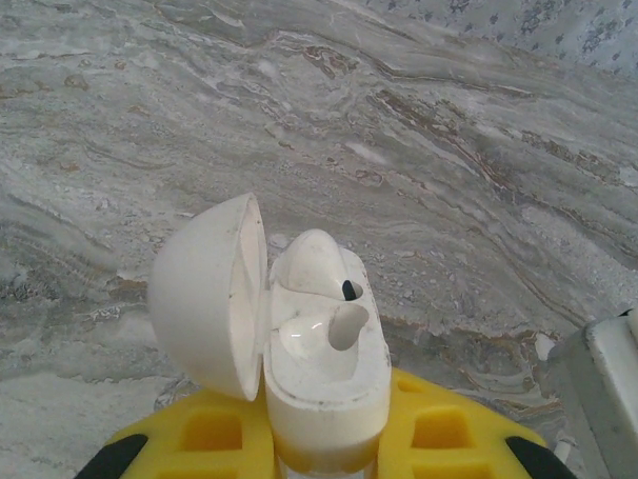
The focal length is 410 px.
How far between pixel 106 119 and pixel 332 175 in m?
0.147

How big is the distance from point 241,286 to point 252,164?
0.697ft

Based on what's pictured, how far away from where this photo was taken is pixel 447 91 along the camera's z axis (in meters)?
0.414

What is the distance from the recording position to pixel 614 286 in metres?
0.313

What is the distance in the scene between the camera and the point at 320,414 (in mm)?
57

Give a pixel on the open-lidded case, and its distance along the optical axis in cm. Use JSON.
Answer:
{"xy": [324, 391], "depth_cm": 5.9}

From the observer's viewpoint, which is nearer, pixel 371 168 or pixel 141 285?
pixel 141 285

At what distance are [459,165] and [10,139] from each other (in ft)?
1.016

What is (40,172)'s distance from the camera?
0.217 metres

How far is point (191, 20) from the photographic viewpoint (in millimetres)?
345

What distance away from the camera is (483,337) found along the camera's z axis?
24.5cm

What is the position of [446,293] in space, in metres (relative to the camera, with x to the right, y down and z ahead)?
(0.079, 0.033, 0.256)

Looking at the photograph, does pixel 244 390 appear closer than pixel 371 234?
Yes

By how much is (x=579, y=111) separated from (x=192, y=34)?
445mm

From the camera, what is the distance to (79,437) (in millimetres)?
156

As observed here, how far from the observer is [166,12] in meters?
0.341

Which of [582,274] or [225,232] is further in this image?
[582,274]

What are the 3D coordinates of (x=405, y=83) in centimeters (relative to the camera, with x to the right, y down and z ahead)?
(8.3, -14.9, 39.4)
